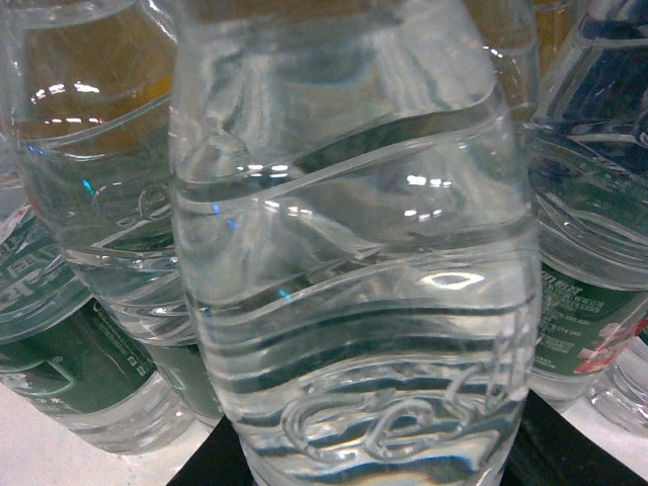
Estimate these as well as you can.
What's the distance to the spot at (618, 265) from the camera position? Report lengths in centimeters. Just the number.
11.1
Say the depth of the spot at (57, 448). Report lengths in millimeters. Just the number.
213
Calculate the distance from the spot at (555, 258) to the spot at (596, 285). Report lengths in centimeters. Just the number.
1.4
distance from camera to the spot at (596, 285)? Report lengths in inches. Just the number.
4.5
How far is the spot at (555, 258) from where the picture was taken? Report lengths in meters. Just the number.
0.117
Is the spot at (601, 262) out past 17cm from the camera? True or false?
false
